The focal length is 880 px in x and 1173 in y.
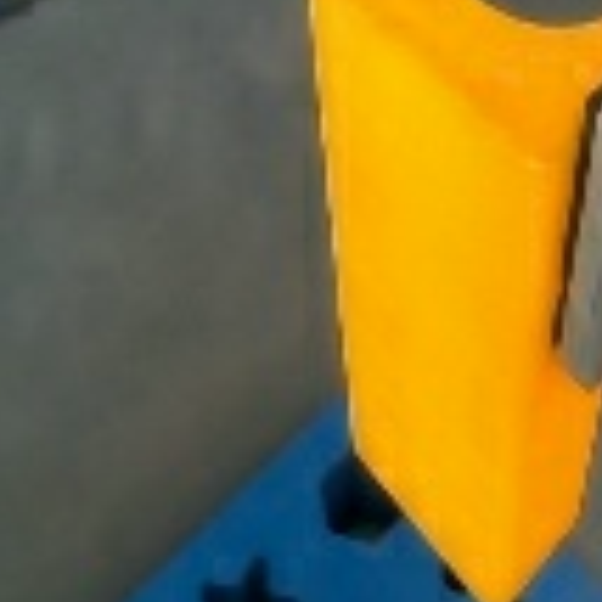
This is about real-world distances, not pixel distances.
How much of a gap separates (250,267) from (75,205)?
0.09 m

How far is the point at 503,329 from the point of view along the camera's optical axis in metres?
0.13

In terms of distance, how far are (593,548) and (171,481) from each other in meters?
0.22

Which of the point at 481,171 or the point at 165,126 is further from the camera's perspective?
the point at 165,126

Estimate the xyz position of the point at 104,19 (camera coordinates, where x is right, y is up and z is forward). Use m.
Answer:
(-0.094, 0.103, 0.456)

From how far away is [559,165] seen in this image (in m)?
0.11

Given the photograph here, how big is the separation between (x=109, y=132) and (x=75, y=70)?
26 millimetres

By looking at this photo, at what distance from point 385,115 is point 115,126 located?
34.0cm

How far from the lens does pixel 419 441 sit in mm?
169

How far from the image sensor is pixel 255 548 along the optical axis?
1.314ft

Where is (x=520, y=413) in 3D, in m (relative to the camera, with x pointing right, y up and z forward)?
(0.035, -0.013, 0.136)

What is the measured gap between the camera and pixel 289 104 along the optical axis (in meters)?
0.49

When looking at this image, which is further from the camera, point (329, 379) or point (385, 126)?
point (329, 379)

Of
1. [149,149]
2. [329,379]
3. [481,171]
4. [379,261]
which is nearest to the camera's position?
[481,171]

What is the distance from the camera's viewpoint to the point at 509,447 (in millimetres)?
142

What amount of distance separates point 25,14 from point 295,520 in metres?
0.22

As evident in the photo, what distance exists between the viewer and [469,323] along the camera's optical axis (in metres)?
0.14

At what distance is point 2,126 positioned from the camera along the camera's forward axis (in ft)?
1.42

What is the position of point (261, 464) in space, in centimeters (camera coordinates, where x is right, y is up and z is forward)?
(-2.0, -6.6, 47.6)

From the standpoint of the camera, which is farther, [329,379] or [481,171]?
[329,379]

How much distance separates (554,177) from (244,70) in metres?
0.39

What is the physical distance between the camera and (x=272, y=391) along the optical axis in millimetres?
480

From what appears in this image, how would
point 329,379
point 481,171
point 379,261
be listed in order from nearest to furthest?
point 481,171
point 379,261
point 329,379
